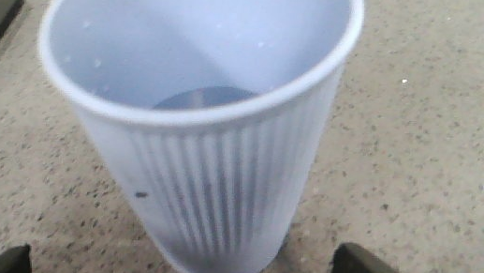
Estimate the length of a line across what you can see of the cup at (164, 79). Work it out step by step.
True size ≈ 7.9 cm
Edge pixels: (40, 34), (319, 136)
Size in pixels = sqrt((319 - 40)^2 + (136 - 34)^2) = 297 px
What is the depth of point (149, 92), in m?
0.173
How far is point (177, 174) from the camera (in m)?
0.114
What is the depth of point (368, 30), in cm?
27.9
